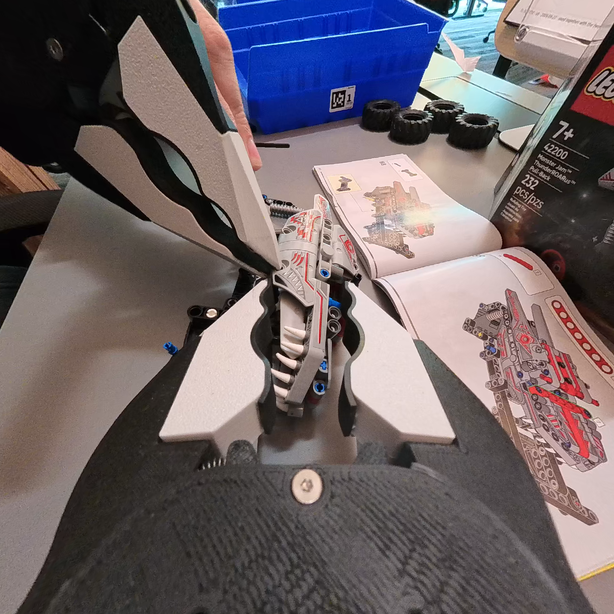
From the camera, how far is the blue plastic bin at (315,66)? A rough figure will do. ~0.35 meters
depth from camera for the brick model at (304,335)
A rough figure will do. ~0.12 meters
From the camera, how far is the grey worktop at (82,316)? A rough figure will do. ~0.21 meters
What's the distance to the dark printed set box at (564,172) from the camera position? A rough figure will do. ~0.18 meters
quick q: the spot at pixel (436,72) farther from cam than the open white instruction booklet at (465,298)? Yes
